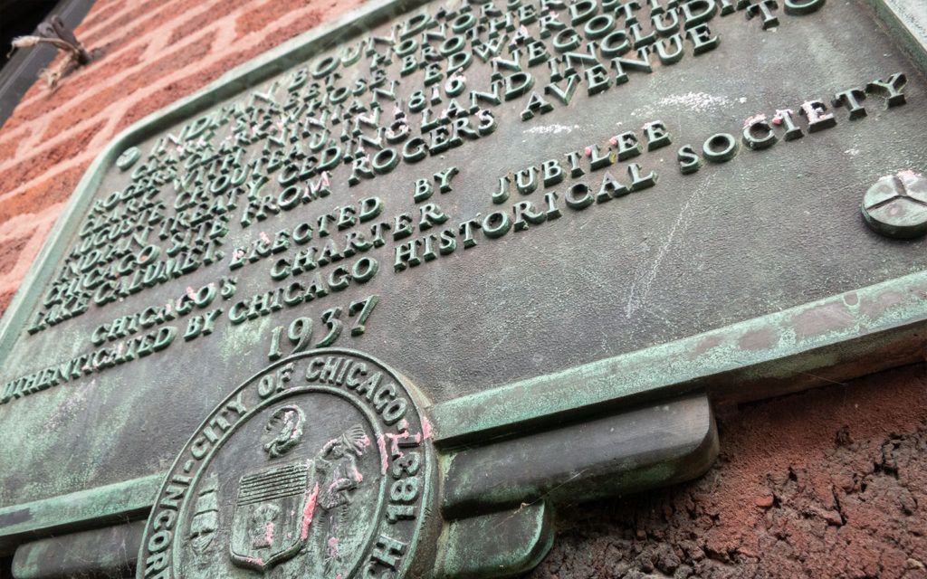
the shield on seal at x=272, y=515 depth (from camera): 344 mm
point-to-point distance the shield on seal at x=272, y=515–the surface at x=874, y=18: 356 mm
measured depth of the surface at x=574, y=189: 392 mm
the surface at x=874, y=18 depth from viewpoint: 376 mm
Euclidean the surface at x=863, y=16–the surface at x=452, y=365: 255 mm
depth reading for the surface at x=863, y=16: 379 mm
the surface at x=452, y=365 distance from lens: 366 mm
